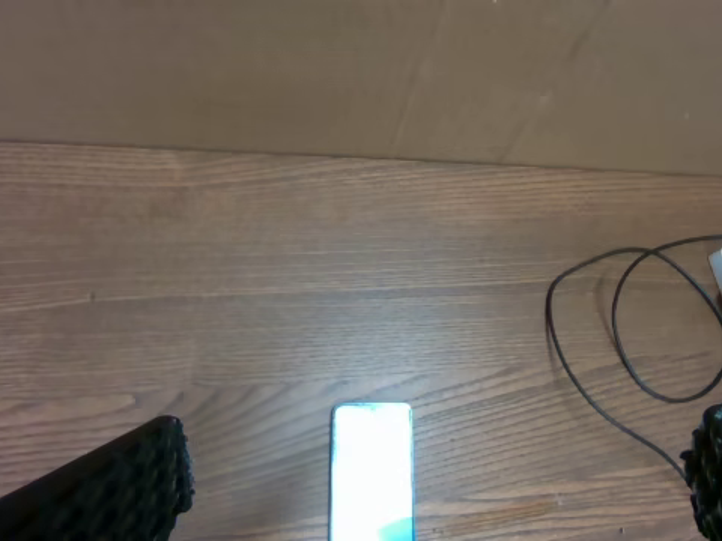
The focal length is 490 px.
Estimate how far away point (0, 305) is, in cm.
42.4
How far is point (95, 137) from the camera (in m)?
0.486
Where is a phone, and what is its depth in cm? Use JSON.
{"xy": [372, 436], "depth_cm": 45.9}
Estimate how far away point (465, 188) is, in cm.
59.9
